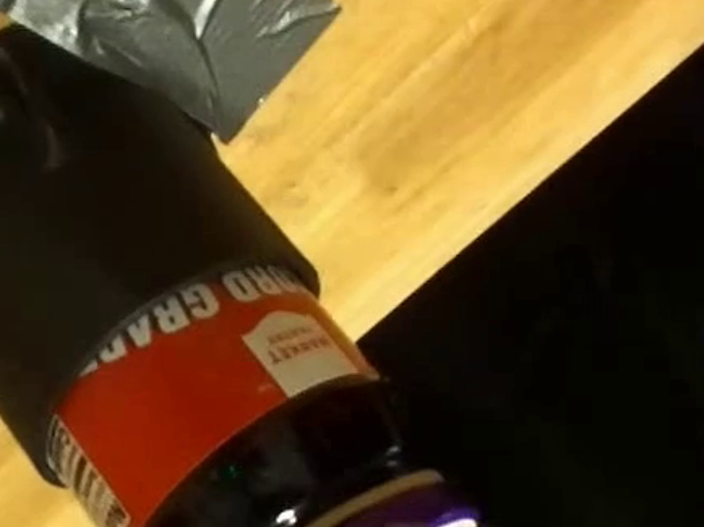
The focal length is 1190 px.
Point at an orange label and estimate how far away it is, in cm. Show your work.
Position in the image: (232, 344)
Edges: (70, 488), (314, 298)
Size in pixels = sqrt((314 - 70)**2 + (488 - 298)**2) = 309 px
True size ~ 6.7 cm
Distance = focal length * true size / size in pixels = 1190 * 6.7 / 309 = 25.8 cm
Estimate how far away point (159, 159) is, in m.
0.269
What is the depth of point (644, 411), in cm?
82.1
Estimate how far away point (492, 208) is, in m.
0.503
